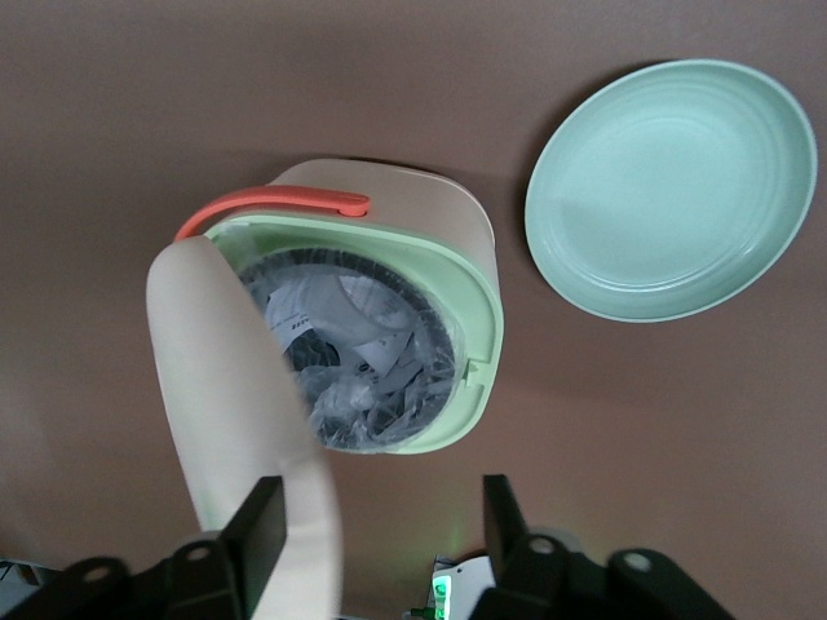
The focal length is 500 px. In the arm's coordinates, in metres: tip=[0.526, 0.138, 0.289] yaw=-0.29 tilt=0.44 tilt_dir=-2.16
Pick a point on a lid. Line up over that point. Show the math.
Lid: pixel (239, 375)
Where the gripper would land: (434, 284)
Offset right in the image ≈ -0.061 m
Offset up in the image ≈ 0.011 m, after correcting for the viewing angle (in raw pixels, the point is below the landing spot)
Image right, in the arm's axes = (cos(yaw), sin(yaw)) = (cos(-0.29), sin(-0.29)) = (0.958, -0.286)
Image up, in the arm's axes = (-sin(yaw), cos(yaw)) = (0.286, 0.958)
Move = offset right × image right + offset up × image up = -0.061 × (0.958, -0.286) + 0.011 × (0.286, 0.958) = (-0.055, 0.028) m
New position = tip + move = (0.526, 0.138) + (-0.055, 0.028) = (0.471, 0.166) m
Length of the move = √((-0.055)² + 0.028²) = 0.062 m
Lined up before moving (within 0.02 m)? 0.062 ≥ 0.02, so no
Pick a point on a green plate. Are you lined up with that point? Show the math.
Green plate: pixel (672, 189)
Where the gripper would land: (434, 284)
Offset right in the image ≈ 0.166 m
Offset up in the image ≈ 0.005 m
Image right, in the arm's axes = (cos(yaw), sin(yaw)) = (cos(-0.29), sin(-0.29)) = (0.958, -0.286)
Image up, in the arm's axes = (-sin(yaw), cos(yaw)) = (0.286, 0.958)
Move = offset right × image right + offset up × image up = 0.166 × (0.958, -0.286) + 0.005 × (0.286, 0.958) = (0.160, -0.043) m
New position = tip + move = (0.526, 0.138) + (0.160, -0.043) = (0.686, 0.095) m
Length of the move = √(0.160² + (-0.043)²) = 0.166 m
Lined up (within 0.02 m)? 0.166 ≥ 0.02, so no
